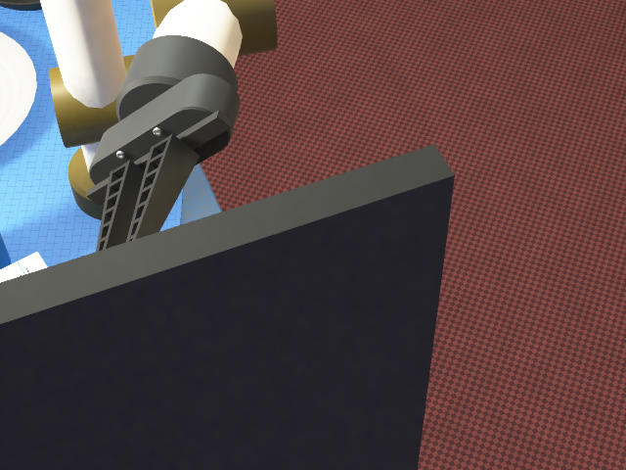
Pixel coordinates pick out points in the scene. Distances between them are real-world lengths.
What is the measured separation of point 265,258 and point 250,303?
2.9 centimetres

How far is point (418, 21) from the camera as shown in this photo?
2583mm

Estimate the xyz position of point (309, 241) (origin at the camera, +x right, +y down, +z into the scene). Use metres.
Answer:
(-0.001, 0.003, 0.449)

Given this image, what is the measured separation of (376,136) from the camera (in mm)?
2340

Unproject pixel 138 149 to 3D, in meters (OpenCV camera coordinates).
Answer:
(-0.102, -0.050, 0.621)

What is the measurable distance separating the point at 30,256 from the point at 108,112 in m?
0.150

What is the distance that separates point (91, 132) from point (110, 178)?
0.314 m

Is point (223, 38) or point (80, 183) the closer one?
point (223, 38)

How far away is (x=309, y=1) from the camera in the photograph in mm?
2638

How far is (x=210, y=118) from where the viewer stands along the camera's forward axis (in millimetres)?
586

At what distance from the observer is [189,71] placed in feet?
2.049

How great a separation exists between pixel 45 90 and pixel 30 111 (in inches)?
1.29

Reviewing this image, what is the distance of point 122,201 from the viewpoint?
0.604 meters

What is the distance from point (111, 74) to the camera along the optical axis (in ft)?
2.929

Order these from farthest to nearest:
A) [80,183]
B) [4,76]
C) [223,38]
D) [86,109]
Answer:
[4,76]
[80,183]
[86,109]
[223,38]

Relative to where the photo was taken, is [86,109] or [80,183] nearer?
[86,109]

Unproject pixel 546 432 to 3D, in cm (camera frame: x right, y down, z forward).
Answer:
(41.3, 34.9, 187.6)

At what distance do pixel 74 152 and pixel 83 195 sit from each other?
0.096 m

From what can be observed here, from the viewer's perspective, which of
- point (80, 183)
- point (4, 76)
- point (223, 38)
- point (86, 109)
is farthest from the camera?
point (4, 76)

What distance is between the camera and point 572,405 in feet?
6.260

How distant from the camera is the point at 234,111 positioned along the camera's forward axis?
60.7 centimetres

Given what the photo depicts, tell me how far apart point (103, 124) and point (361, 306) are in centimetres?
48.6
